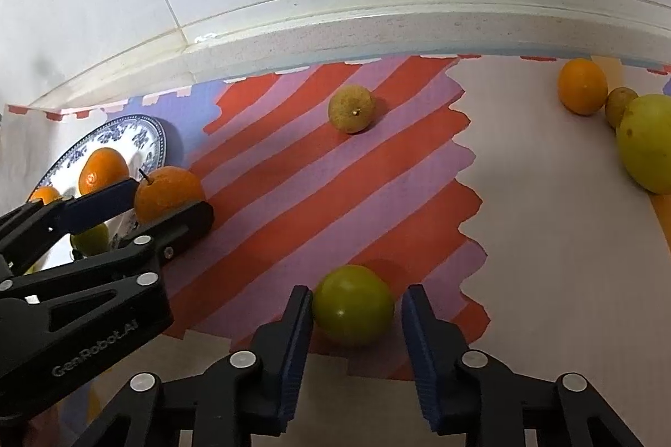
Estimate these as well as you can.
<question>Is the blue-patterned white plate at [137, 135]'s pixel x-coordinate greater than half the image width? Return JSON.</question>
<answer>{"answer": "no"}</answer>
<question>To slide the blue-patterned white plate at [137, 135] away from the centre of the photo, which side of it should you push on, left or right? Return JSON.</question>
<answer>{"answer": "right"}</answer>
